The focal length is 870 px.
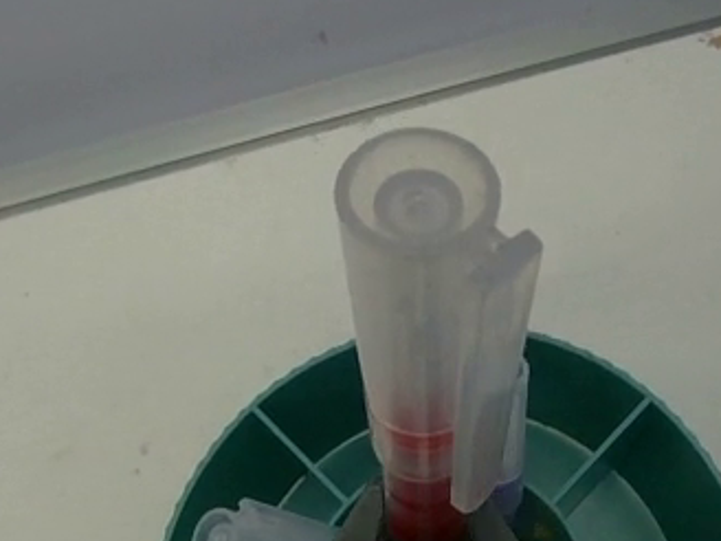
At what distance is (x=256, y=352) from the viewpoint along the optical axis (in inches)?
13.31

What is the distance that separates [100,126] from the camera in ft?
1.32

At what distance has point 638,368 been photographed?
31.6 cm

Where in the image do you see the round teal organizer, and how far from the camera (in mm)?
(706, 520), 202 mm

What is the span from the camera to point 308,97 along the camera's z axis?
1.325 ft

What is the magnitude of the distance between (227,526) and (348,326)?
18.4 centimetres

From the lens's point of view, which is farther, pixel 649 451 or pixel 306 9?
pixel 306 9

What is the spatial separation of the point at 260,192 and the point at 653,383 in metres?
0.18

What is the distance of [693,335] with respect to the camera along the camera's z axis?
0.32 meters

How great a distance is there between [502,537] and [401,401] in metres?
0.03

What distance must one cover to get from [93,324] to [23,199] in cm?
7.5

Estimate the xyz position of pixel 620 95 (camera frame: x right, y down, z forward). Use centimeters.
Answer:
(11.2, -7.5, 37.4)

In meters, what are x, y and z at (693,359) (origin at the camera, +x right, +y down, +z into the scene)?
(0.126, 0.033, 0.315)

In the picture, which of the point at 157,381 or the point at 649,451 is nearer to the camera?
the point at 649,451

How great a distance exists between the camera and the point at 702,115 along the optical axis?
0.36 metres

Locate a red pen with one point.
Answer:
[420, 322]

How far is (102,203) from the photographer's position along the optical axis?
38.0 centimetres

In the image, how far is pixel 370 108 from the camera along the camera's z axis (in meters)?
0.39
